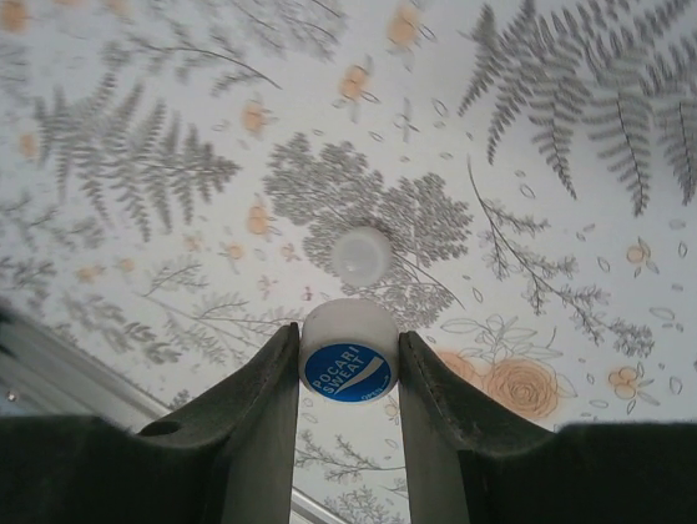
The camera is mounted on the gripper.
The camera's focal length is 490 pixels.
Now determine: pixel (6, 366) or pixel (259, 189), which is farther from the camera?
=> pixel (6, 366)
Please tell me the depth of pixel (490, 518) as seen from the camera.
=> 4.4 cm
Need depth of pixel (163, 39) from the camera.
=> 28.8 cm
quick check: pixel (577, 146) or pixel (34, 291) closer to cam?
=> pixel (577, 146)
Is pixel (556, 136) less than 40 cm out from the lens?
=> yes
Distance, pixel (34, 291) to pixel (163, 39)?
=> 22.3 cm
